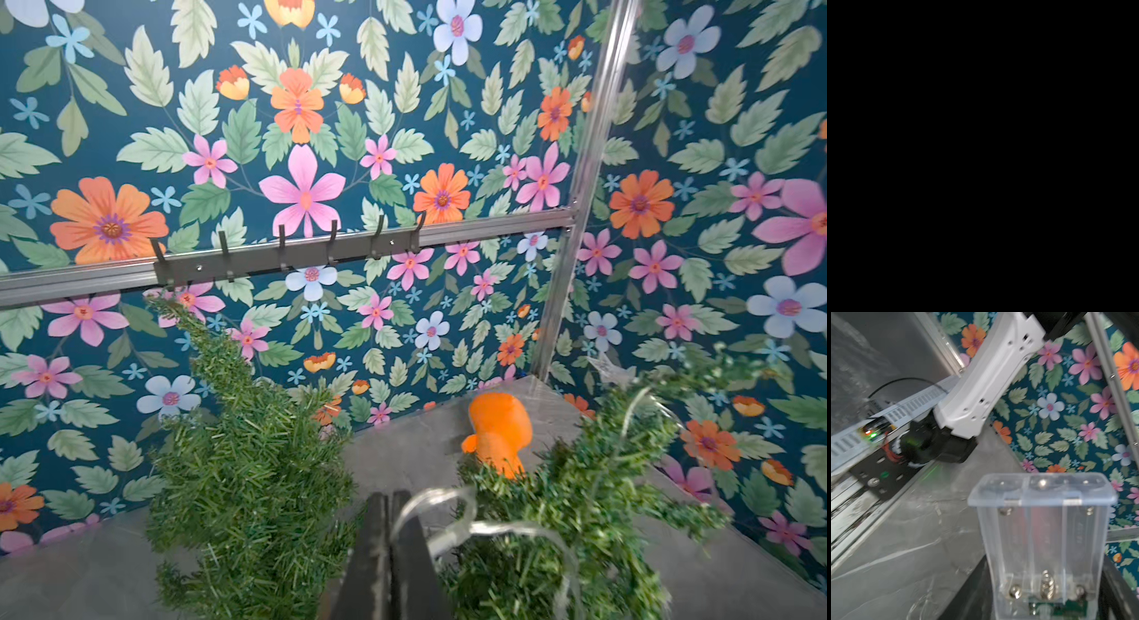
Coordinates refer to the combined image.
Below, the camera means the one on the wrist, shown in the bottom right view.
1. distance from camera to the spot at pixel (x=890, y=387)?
443 millimetres.
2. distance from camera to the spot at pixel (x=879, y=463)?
395 millimetres.
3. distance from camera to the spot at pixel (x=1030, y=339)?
225 millimetres.
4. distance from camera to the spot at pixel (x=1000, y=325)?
225 millimetres.
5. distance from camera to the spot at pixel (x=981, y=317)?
497 millimetres.
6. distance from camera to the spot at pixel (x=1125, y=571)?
648 millimetres.
